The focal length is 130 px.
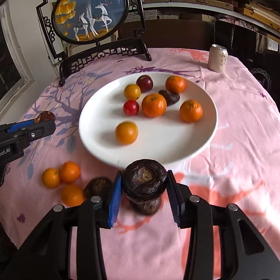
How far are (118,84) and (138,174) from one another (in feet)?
0.848

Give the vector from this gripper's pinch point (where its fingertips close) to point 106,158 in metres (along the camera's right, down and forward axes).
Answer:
(-0.052, -0.012, 0.048)

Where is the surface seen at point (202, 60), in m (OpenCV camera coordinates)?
(0.240, -0.316, 0.412)

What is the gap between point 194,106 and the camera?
202 millimetres

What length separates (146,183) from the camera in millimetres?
105

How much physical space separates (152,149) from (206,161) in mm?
88

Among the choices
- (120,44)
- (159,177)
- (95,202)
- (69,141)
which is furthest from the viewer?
(120,44)

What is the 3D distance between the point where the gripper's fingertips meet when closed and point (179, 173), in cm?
7.4

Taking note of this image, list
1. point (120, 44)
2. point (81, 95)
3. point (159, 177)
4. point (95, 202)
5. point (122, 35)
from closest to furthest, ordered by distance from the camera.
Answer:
point (95, 202) < point (159, 177) < point (81, 95) < point (120, 44) < point (122, 35)

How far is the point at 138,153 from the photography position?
0.676 feet

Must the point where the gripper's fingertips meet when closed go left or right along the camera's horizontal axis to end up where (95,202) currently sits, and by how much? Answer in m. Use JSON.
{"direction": "left", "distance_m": 0.035}

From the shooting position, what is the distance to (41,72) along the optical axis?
3.218ft

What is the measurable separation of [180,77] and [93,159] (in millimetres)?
239

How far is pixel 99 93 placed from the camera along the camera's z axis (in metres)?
0.282

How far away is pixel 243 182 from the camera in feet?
0.490

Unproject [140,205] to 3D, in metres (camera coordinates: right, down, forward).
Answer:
(-0.001, 0.079, 0.145)

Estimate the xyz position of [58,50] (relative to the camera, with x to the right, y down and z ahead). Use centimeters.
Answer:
(-93.5, -100.0, 103.3)

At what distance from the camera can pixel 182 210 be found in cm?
6.8

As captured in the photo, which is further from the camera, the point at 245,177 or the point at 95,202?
the point at 245,177

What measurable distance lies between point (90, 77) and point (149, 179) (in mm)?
438

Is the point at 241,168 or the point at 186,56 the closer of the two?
the point at 241,168

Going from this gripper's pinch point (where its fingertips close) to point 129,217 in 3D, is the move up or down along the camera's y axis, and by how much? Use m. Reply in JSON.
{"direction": "down", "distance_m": 0.067}

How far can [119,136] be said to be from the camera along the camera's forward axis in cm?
19.8

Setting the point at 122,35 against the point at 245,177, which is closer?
the point at 245,177

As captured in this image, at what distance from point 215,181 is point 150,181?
116 mm

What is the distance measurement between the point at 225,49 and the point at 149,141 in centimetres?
39.4

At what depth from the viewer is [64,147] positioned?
0.246m
